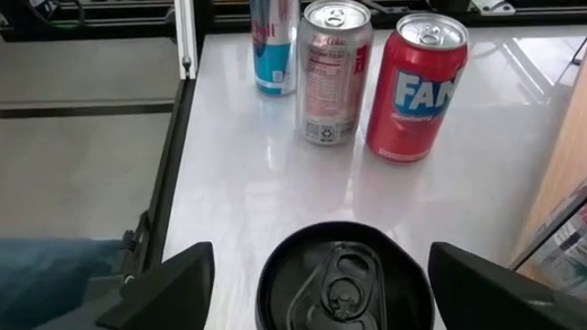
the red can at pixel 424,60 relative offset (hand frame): right 9.0 centimetres; up 5.9 centimetres; forward 19.6 centimetres
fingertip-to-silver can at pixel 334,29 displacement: right 2.4 centimetres; up 8.1 centimetres; forward 21.9 centimetres
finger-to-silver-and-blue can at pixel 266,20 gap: 32.1 centimetres
